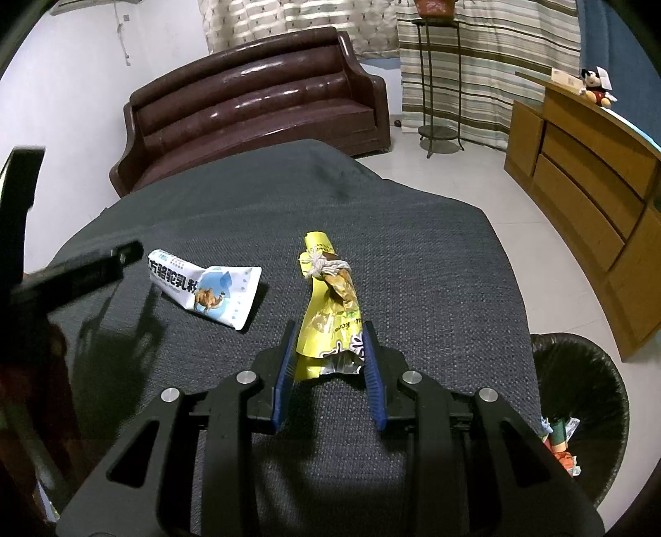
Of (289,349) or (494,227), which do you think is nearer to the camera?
(289,349)

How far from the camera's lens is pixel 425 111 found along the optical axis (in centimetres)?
145.9

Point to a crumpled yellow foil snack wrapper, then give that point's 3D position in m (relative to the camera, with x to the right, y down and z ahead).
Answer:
[330, 305], at (0.000, 0.018, 0.115)

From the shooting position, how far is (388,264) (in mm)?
162

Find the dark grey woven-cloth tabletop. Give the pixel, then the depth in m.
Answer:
[413,231], 0.180 m

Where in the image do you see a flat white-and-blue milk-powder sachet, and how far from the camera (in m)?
(206, 289), 0.148 m

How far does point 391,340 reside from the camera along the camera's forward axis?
12.7 cm

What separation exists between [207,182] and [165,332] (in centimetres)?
26.5

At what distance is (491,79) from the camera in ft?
3.451

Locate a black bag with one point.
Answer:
(580,414)

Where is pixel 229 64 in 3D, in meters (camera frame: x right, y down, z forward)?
(-0.722, -1.445, 1.280)

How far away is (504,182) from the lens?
1140 millimetres

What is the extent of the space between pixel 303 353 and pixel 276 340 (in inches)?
1.41

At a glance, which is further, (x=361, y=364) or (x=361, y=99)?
(x=361, y=99)

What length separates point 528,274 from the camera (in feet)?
2.468

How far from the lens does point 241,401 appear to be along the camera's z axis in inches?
2.51

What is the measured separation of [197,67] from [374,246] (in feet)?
6.515

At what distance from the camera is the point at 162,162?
1.327 metres

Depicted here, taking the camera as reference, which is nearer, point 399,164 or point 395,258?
point 395,258

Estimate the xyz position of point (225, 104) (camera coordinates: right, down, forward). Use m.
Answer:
(-0.749, -1.151, 1.426)

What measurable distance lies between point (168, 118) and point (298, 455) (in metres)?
2.083
